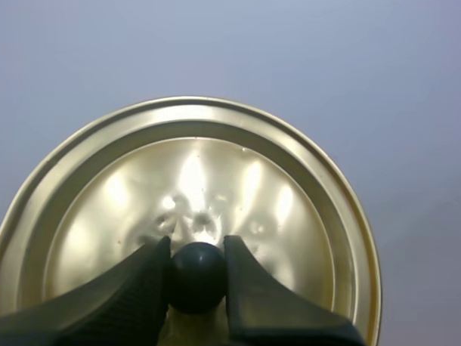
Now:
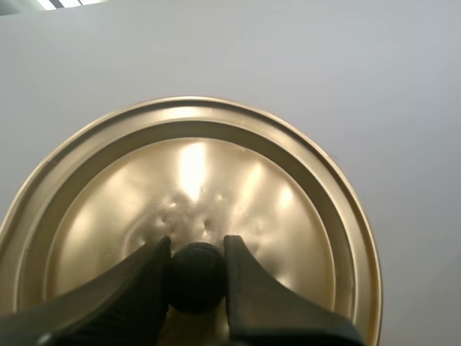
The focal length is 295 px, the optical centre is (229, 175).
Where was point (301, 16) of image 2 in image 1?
out of view
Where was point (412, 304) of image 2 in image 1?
[418, 224]
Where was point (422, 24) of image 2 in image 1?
out of view
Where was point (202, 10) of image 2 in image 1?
out of view
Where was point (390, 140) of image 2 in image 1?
[422, 18]
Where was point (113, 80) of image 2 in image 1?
out of view
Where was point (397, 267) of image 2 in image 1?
[407, 184]
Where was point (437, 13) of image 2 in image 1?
out of view
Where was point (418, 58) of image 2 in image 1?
out of view
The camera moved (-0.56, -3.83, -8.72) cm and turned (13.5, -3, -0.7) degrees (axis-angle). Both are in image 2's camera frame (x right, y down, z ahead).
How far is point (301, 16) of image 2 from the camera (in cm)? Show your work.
Same point in image 1: out of view, so can't triangulate
Estimated depth ≈ 39.6 cm
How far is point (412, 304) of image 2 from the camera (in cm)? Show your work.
Same point in image 1: (418, 224)
Lens distortion: small
Without the rotation = (418, 224) rotated by (-13.5, 3, 0.7) degrees = (455, 306)
Parallax in x = 455 - 412 = 43 px
Pixels from centre = 455 - 229 = 226 px
Depth = (focal length * move right - pixels from centre * move ahead) / parallax = (295 * (-0.56) - 226 * (-8.72)) / 43 = (-165.2 - (-1970.72)) / 43 = 1805.52 / 43 = 42.0 cm
